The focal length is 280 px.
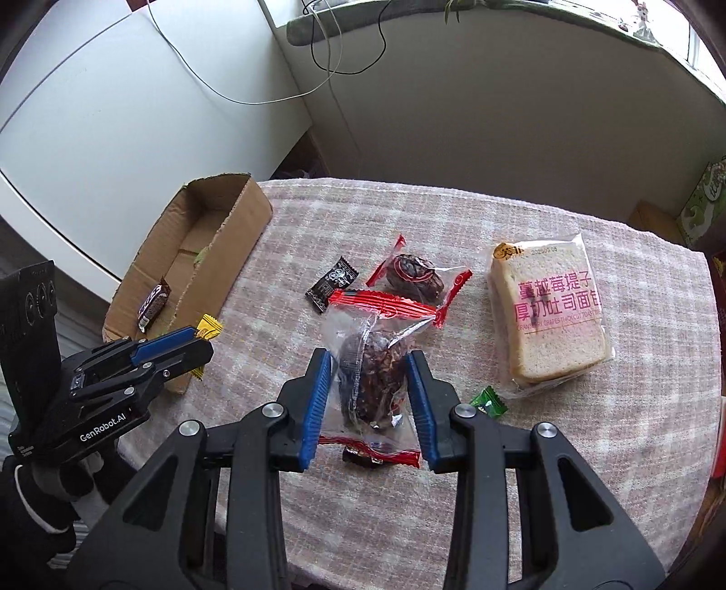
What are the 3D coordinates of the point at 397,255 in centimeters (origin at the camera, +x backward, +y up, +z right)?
(-24.0, 2.8, 2.9)

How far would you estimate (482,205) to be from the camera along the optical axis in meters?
0.264

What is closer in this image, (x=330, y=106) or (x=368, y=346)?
(x=368, y=346)

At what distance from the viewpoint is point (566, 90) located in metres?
0.345

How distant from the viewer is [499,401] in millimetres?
176

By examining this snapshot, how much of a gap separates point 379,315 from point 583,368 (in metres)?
0.156

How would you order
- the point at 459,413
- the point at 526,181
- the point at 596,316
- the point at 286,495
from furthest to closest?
the point at 526,181, the point at 286,495, the point at 596,316, the point at 459,413

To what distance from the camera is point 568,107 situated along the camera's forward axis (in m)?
0.374

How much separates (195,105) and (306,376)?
53.0 centimetres

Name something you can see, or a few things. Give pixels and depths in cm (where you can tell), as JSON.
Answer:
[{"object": "sliced bread pack", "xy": [551, 313], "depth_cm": 16.6}, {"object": "clear red-edged pastry bag", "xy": [370, 363]}]

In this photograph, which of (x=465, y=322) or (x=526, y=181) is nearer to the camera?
(x=465, y=322)

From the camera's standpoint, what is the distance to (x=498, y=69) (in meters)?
0.380

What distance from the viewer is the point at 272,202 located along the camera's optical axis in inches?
13.70

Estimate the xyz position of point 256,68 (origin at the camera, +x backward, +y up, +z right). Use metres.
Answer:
(-0.444, 0.485, -0.239)

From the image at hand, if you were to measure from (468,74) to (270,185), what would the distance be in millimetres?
454

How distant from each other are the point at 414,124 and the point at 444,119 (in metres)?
0.076

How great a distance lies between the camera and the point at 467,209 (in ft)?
0.873

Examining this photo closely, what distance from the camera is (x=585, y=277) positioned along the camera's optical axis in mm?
161
